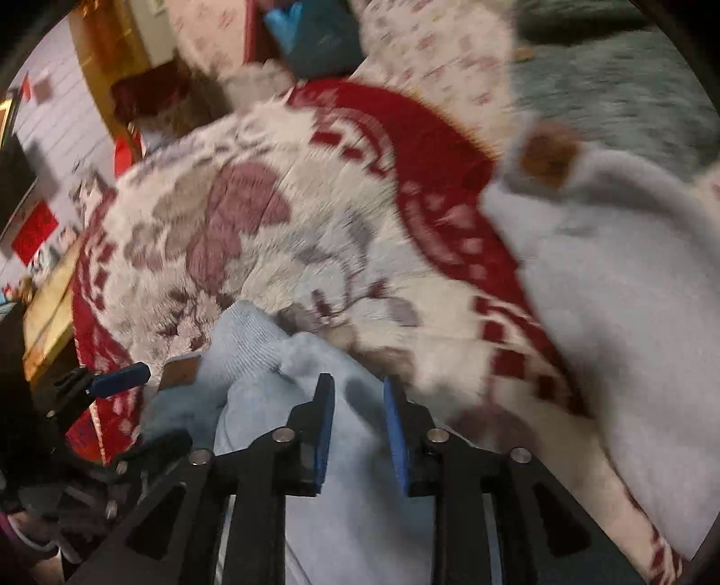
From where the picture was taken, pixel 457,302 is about 8.4in away.
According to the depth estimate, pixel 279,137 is 9.7in from the camera.
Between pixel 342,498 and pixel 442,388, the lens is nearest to pixel 342,498.
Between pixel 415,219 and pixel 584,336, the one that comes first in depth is pixel 584,336.
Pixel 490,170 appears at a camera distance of 8.5in.
